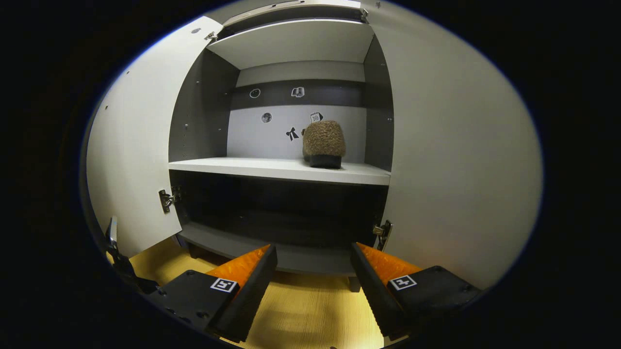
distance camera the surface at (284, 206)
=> 532mm
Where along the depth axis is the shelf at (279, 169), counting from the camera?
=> 227mm
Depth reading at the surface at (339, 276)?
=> 227mm
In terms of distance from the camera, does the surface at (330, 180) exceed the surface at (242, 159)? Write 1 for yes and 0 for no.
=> 0
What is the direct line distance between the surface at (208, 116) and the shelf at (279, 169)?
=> 383mm
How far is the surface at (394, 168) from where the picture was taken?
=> 202mm
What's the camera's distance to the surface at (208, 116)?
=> 380mm
